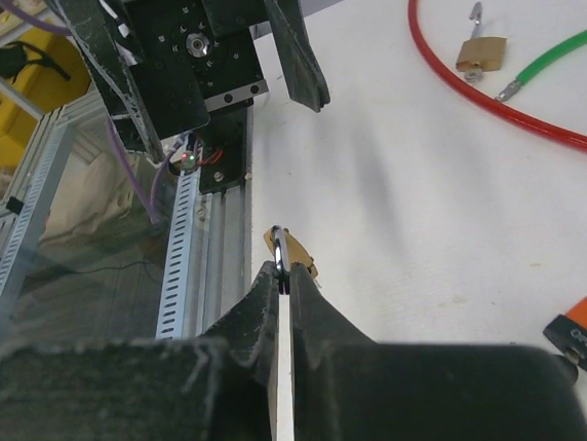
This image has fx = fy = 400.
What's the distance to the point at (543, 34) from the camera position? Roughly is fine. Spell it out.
four hundred fifty-nine millimetres
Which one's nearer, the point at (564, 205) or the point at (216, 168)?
the point at (564, 205)
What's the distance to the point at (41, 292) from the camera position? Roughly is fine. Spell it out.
six hundred ten millimetres
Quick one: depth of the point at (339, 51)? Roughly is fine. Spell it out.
six hundred millimetres
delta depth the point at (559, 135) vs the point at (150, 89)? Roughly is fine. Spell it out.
one hundred sixteen millimetres
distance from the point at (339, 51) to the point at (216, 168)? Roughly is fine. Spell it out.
two hundred fifty-five millimetres
